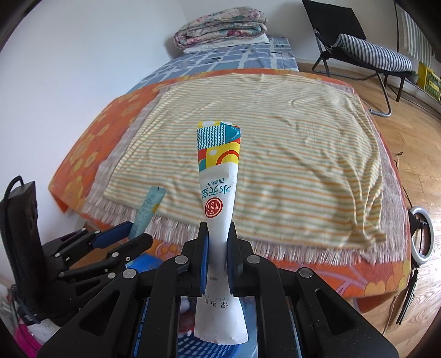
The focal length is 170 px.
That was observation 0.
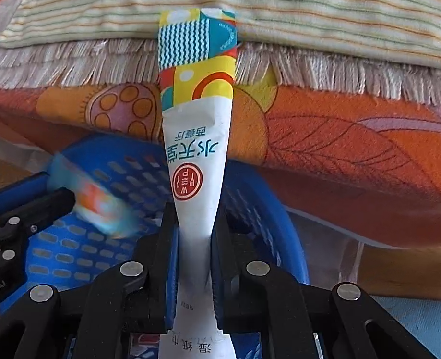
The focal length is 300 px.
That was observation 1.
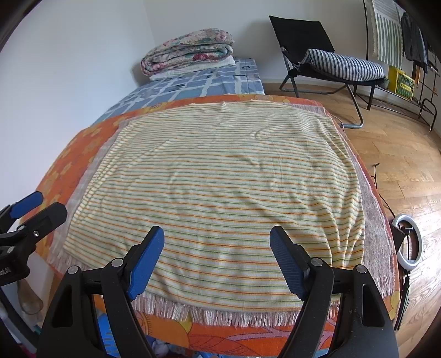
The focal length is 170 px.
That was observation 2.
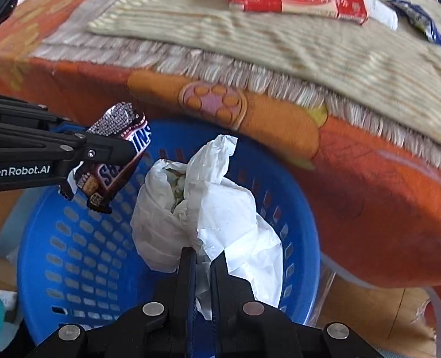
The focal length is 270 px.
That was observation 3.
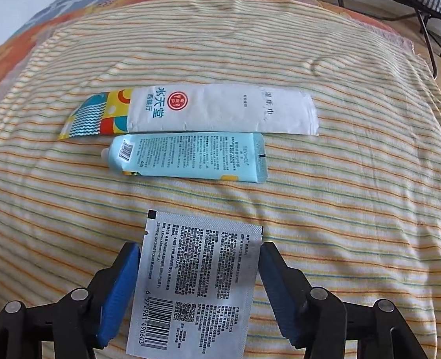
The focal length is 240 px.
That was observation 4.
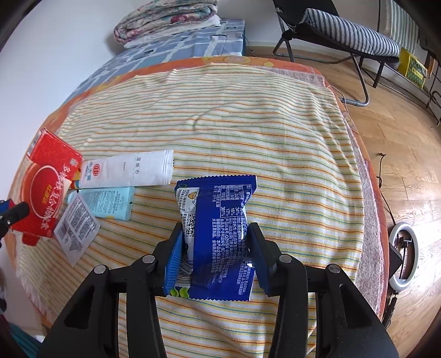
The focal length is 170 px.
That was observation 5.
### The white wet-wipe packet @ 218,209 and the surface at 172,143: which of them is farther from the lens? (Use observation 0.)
the surface at 172,143

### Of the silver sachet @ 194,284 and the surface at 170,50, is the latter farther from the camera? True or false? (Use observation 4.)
true

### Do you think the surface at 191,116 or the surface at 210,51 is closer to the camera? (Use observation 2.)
the surface at 191,116

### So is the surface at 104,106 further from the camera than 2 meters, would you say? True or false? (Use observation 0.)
false

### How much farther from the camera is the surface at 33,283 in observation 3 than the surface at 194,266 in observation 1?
0.080 meters

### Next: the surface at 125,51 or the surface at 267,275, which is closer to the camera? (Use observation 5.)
the surface at 267,275

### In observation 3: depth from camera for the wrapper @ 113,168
~0.179 meters

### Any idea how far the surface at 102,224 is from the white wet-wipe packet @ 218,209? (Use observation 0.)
~0.282 meters

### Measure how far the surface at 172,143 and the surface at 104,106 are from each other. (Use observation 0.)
~0.800 meters

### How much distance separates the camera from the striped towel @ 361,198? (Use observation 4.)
~0.141 meters

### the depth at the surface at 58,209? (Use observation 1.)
~0.159 meters

